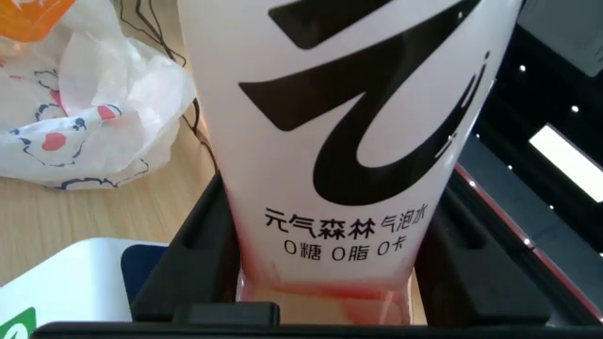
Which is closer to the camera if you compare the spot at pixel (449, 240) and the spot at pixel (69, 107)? The spot at pixel (449, 240)
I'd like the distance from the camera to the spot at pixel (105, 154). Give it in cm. 19.0 cm
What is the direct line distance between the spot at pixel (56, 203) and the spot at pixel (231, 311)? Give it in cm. 17.6 cm
